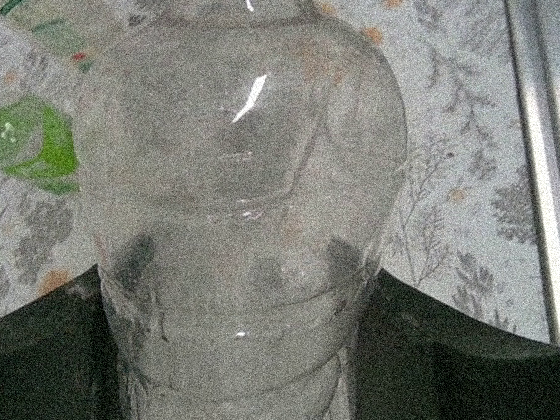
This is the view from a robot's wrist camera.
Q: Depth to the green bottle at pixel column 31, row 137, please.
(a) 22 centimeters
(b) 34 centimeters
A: (b) 34 centimeters
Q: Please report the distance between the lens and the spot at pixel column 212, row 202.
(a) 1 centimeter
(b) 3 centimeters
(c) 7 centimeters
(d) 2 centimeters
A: (c) 7 centimeters
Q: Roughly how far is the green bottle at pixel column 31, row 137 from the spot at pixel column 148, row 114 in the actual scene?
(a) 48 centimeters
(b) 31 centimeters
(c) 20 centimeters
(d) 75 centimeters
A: (b) 31 centimeters
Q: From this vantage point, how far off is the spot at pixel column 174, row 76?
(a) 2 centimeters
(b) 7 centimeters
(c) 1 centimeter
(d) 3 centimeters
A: (b) 7 centimeters
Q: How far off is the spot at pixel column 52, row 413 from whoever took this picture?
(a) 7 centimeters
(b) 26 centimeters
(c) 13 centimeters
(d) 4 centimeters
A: (a) 7 centimeters
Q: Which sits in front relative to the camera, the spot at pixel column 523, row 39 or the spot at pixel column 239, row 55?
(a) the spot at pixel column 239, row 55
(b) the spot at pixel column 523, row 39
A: (a) the spot at pixel column 239, row 55
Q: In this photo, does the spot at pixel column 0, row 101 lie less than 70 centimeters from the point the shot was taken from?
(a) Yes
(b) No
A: (a) Yes
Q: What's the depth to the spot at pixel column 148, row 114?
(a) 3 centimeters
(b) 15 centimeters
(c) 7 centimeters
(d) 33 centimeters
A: (c) 7 centimeters
